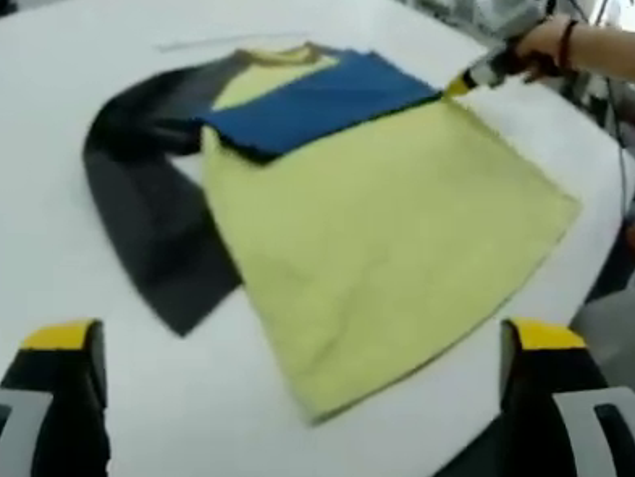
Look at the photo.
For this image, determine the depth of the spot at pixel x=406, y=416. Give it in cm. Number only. 17.6
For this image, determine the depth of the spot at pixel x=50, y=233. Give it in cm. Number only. 20.3
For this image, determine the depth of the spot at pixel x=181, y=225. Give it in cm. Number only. 23.2
